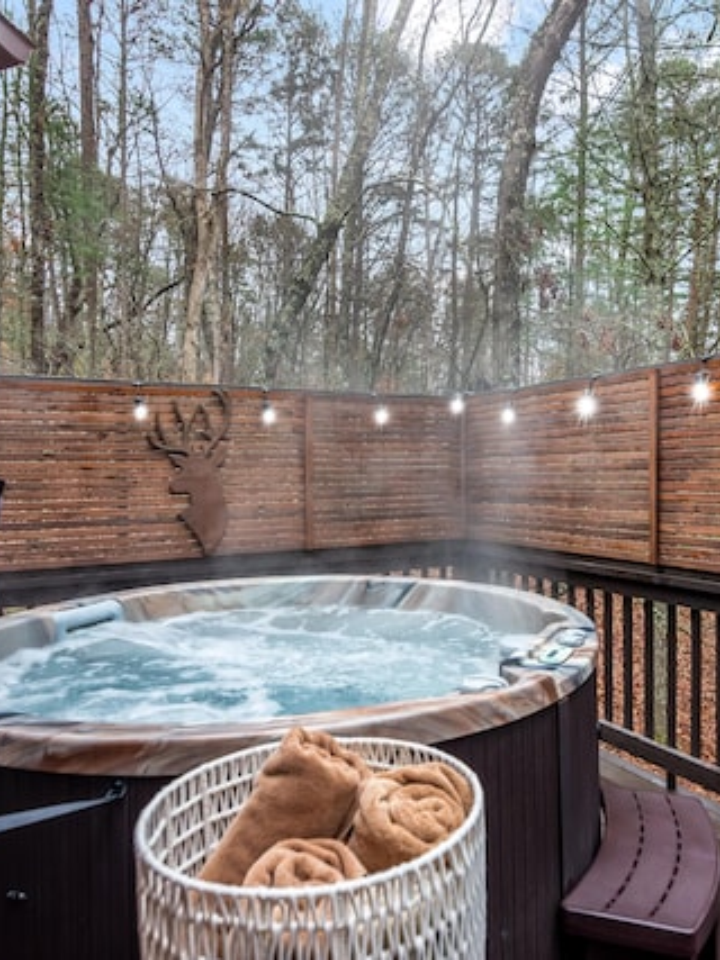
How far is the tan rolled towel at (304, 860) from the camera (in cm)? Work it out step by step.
Edges: (246, 871), (367, 871)
Physical span ≈ 14.7 cm
Apparent span = 367 - 246 = 121 px
Focal length ≈ 680 px
Distance = focal length · physical span / apparent span = 680 · 14.7 / 121 = 82.6 cm
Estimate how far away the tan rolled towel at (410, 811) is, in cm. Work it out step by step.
Edges: (352, 818), (468, 817)
Physical span ≈ 15.6 cm
Apparent span = √((468 - 352)² + (818 - 817)²) = 116 px
Distance = focal length · physical span / apparent span = 680 · 15.6 / 116 = 91.4 cm
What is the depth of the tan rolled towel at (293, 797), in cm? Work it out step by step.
Edges: (322, 731), (234, 884)
Physical span ≈ 25.0 cm
Apparent span = √((322 - 234)² + (884 - 731)²) = 177 px
Distance = focal length · physical span / apparent span = 680 · 25.0 / 177 = 96.0 cm
